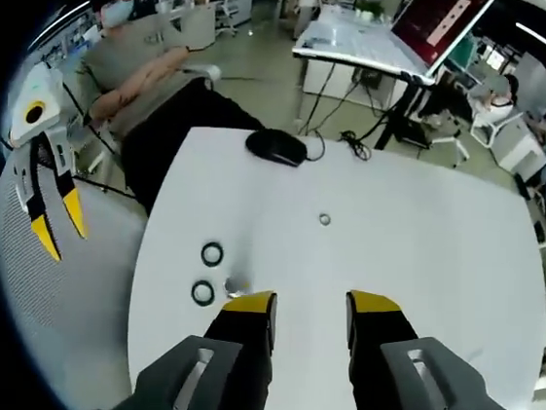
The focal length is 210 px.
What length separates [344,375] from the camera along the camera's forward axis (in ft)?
0.639

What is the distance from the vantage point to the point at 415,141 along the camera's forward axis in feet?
4.726

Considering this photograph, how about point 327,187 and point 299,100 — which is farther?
point 299,100

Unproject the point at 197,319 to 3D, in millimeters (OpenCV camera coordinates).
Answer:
(-107, 152, 233)

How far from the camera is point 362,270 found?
268mm

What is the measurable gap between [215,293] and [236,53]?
3118 millimetres

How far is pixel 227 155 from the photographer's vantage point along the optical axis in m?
0.363

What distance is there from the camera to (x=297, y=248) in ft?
0.931

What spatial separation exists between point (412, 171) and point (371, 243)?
0.209m

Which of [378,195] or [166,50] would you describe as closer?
[378,195]

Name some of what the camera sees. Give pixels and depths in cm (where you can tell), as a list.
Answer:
- stud (236, 284)
- seated person (143, 66)
- washers (201, 292): 25.1 cm
- mouse (275, 147): 33.7 cm
- red screen (445, 21)

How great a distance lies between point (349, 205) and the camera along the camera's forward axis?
12.54 inches

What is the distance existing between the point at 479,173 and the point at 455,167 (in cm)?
48.3

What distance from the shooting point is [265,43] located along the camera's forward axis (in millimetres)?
2570

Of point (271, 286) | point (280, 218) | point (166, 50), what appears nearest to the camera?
point (271, 286)

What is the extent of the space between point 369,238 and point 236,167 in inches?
9.78

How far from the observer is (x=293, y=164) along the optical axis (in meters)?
0.341

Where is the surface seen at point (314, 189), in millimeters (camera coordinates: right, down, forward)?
(68, -26, 332)
